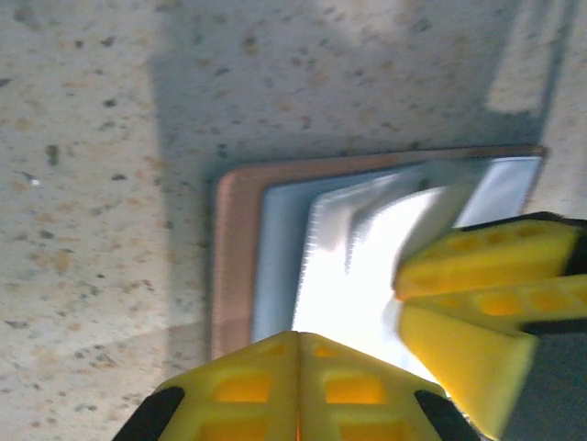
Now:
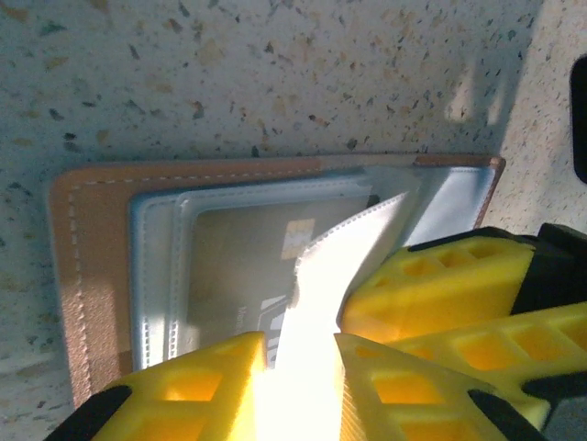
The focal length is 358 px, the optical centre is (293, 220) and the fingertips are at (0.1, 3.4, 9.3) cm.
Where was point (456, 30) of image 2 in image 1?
[502, 46]
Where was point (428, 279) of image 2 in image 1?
[473, 253]
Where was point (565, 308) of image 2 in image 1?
out of view
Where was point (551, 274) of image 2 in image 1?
out of view
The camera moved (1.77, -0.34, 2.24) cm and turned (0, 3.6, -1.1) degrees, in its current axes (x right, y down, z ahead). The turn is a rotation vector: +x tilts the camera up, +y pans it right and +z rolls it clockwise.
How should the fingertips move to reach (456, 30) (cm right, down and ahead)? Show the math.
In image 1: (502, 46)
Lens distortion: small
With the camera's turn undone = (502, 46) rotated by (0, -3.6, 1.1) degrees = (476, 56)
Parallax in y = 56 − 30 = 26 px
Pixels from centre = 56 − 220 = -164 px
Depth = (focal length × move down − pixels from centre × move ahead) ÷ parallax = (358 × (-0.34) − (-164) × 2.24) ÷ 26 = (-121.72 − (-367.36)) ÷ 26 = 245.64 ÷ 26 = 9.4 cm
Right of the camera = (x − centre x) × depth ÷ focal length = (456 − 293) × 9.4 ÷ 358 = 4.3 cm
Down from the camera = (y − centre y) × depth ÷ focal length = (30 − 220) × 9.4 ÷ 358 = -5.0 cm
Offset = (right, down, depth) − fingertips = (4.3, -5.0, 9.4) − (0.1, 3.4, 9.3) = (4.2, -8.4, 0.1) cm
If I closed now, would that point be between the fingertips? no
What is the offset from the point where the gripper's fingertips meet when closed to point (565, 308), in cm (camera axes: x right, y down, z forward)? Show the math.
In image 1: out of view, so can't triangulate
Estimated depth ≈ 8.7 cm
Right of the camera = (x − centre x) × depth ÷ focal length = (565 − 293) × 8.7 ÷ 358 = 6.6 cm
Down from the camera = (y − centre y) × depth ÷ focal length = (308 − 220) × 8.7 ÷ 358 = 2.1 cm
Offset = (right, down, depth) − fingertips = (6.6, 2.1, 8.7) − (0.1, 3.4, 9.3) = (6.5, -1.3, -0.6) cm
If I closed now, would that point be between the fingertips? no
